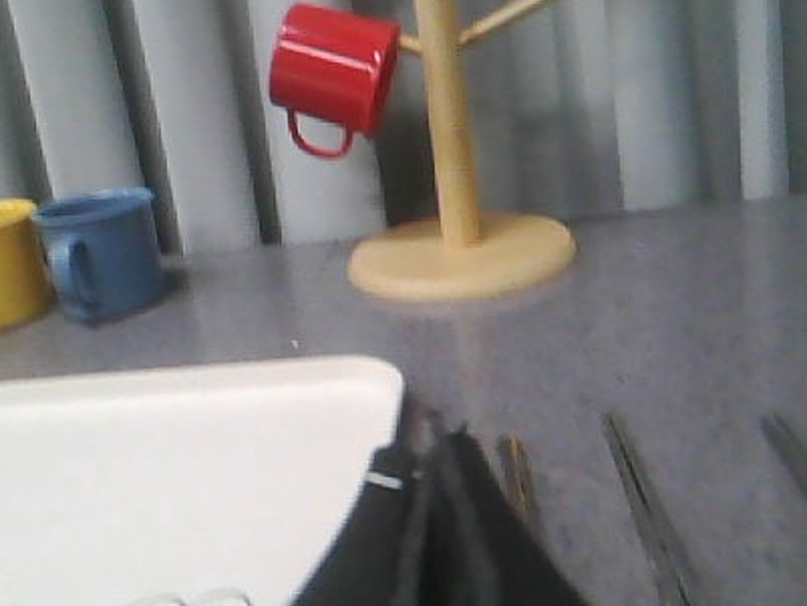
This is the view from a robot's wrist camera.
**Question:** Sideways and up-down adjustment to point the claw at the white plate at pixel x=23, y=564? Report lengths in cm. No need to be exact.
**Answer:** 15 cm to the left and 17 cm down

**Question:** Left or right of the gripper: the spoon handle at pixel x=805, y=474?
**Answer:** right

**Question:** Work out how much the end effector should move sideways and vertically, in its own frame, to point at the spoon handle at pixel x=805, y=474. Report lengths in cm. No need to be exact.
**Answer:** 14 cm to the right and 13 cm down

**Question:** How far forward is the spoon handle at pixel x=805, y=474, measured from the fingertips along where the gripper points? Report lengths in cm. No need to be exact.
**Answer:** 21 cm

